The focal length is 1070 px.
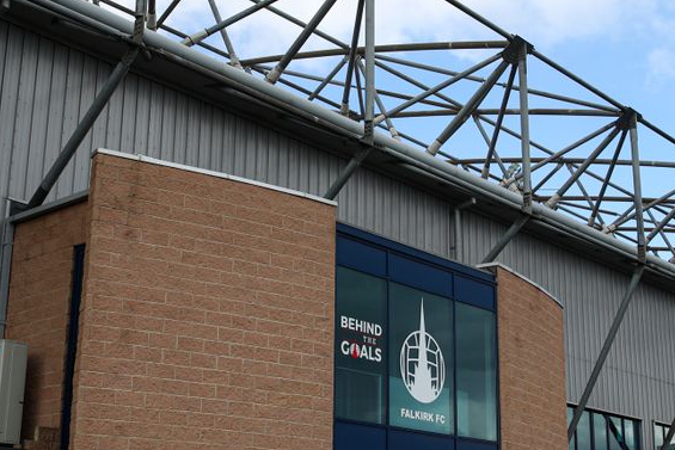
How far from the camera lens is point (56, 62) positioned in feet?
56.3

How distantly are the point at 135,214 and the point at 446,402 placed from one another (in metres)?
6.57

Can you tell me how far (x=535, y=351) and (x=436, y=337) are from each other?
354cm

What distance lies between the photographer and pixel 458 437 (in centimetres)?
1788

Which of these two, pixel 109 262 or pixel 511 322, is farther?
pixel 511 322

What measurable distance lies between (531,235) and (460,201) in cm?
375

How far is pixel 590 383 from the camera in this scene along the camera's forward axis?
26317mm

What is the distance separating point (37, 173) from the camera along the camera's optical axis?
54.4 ft

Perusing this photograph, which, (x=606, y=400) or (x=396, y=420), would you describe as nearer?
(x=396, y=420)

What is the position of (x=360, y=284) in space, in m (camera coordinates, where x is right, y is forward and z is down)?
(0.36, 16.77, 0.94)

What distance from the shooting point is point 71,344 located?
48.1 ft

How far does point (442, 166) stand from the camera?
2150 cm

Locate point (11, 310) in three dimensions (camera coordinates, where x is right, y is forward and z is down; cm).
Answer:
(-484, 1581, 128)

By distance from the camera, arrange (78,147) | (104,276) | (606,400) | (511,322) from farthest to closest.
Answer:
(606,400) > (511,322) > (78,147) > (104,276)

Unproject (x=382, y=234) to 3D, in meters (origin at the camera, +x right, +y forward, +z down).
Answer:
(0.94, 22.21, 0.20)

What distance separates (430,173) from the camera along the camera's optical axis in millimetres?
21303

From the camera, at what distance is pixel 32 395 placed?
48.9ft

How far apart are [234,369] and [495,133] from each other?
1146 centimetres

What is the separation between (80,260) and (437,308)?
6245mm

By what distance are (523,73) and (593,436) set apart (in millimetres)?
10471

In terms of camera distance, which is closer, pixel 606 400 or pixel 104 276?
pixel 104 276

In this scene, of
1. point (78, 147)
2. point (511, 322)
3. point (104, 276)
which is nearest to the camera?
point (104, 276)

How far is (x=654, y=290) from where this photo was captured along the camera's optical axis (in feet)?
106
